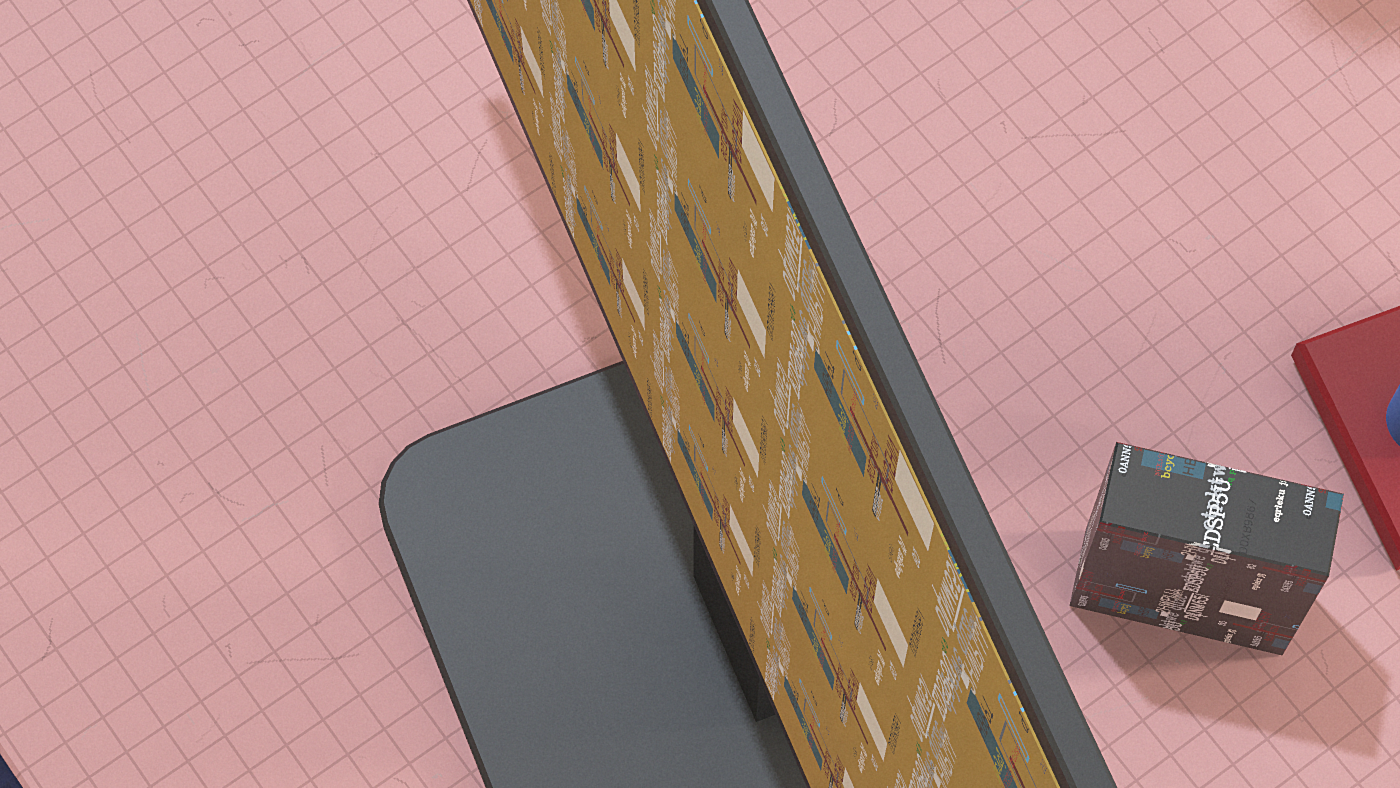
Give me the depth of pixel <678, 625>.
106.8 cm
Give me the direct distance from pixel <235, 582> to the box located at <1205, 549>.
32.8 cm
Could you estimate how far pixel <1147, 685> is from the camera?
107.1 cm
